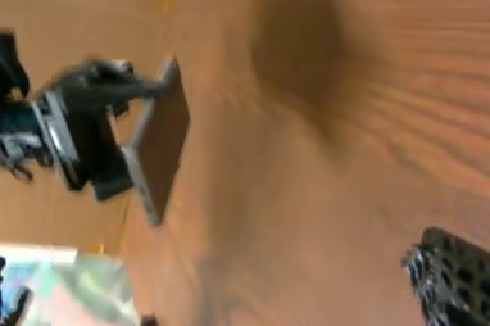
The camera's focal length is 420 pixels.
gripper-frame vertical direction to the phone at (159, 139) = down
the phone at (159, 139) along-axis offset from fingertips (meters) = 0.224
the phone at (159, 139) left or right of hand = left
